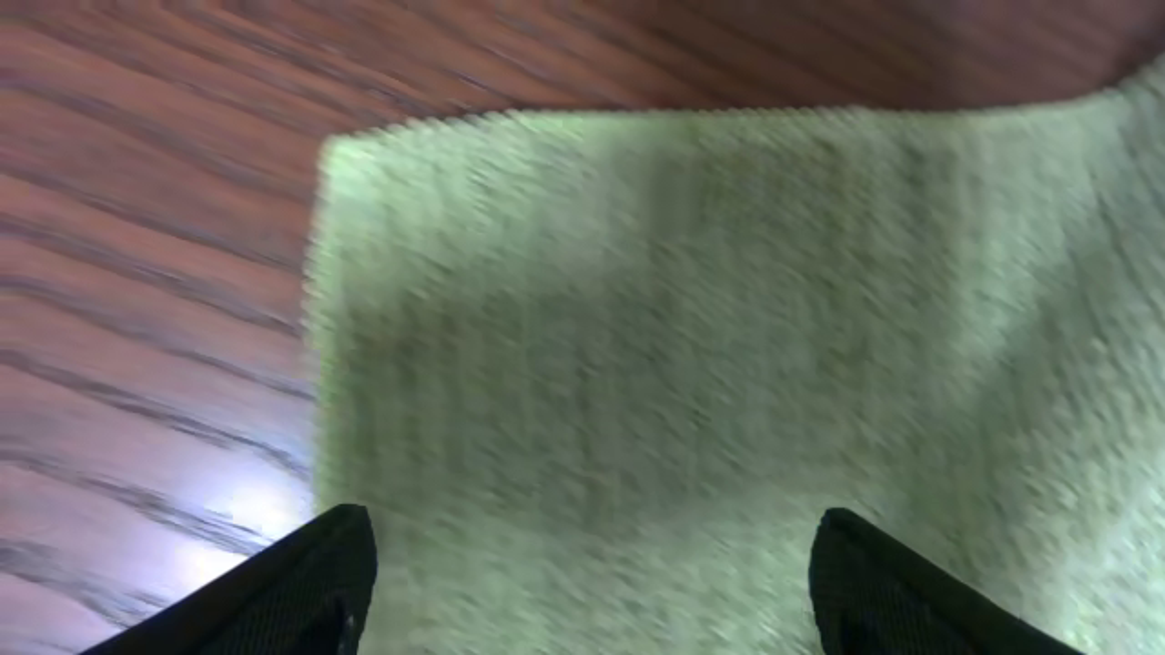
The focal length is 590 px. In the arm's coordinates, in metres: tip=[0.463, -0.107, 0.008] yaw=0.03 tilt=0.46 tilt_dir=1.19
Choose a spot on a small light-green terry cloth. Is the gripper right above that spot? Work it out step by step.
Small light-green terry cloth: pixel (694, 326)
Spot straight below the gripper: (564, 503)
Gap right in the image ≈ 0.024 m
Gap up in the image ≈ 0.034 m
Image right, in the arm's axes = (cos(yaw), sin(yaw)) = (cos(0.03), sin(0.03)) = (1.000, 0.030)
Image up, in the arm's axes = (-sin(yaw), cos(yaw)) = (-0.030, 1.000)
Move = gap right × image right + gap up × image up = 0.024 × (1.000, 0.030) + 0.034 × (-0.030, 1.000) = (0.023, 0.035) m
Target = tip + move = (0.463, -0.107) + (0.023, 0.035) = (0.486, -0.072) m
Length of the move = √(0.023² + 0.035²) = 0.042 m
Lined up (within 0.02 m)? 0.042 ≥ 0.02, so no
